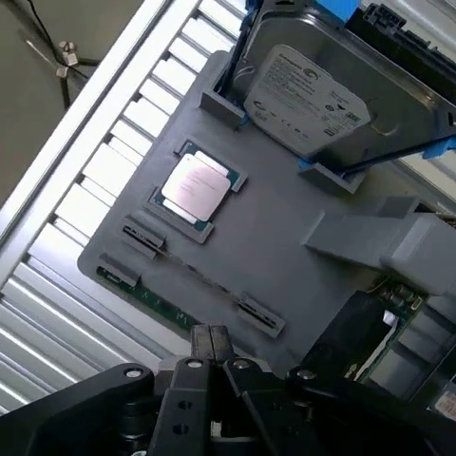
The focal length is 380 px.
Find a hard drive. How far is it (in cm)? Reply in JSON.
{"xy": [308, 94], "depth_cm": 19.7}
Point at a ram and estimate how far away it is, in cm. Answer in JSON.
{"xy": [162, 305], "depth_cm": 28.9}
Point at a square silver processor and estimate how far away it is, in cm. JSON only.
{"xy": [198, 186], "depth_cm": 28.2}
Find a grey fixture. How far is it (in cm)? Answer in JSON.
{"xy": [276, 256], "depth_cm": 30.0}
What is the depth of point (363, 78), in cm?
15.9
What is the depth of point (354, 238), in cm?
22.0
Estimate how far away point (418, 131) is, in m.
0.170
